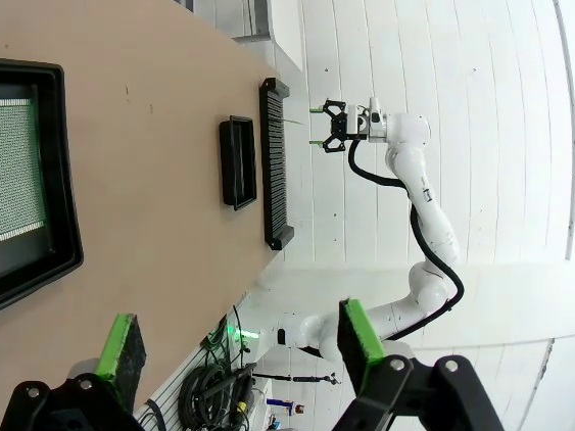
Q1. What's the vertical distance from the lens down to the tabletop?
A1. 28.1 centimetres.

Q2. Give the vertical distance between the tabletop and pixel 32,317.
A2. 0.0 centimetres.

